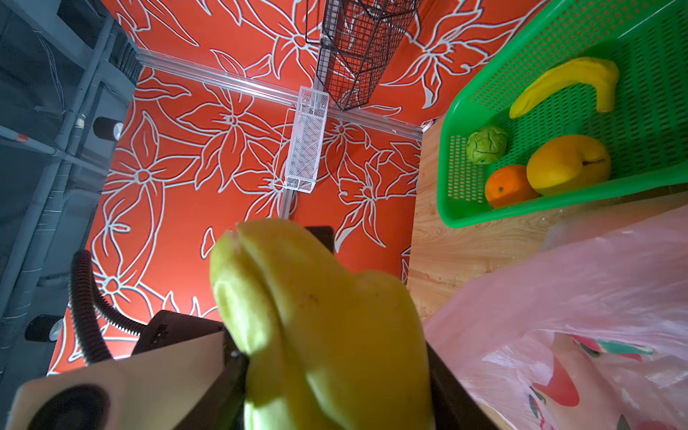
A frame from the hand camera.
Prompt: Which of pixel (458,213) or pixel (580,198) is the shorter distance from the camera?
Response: pixel (580,198)

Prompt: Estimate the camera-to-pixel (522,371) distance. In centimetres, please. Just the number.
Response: 21.1

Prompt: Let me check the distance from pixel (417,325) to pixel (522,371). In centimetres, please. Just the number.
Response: 22.0

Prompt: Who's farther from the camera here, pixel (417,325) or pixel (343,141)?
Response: pixel (343,141)

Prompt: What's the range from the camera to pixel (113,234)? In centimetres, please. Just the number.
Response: 67.3

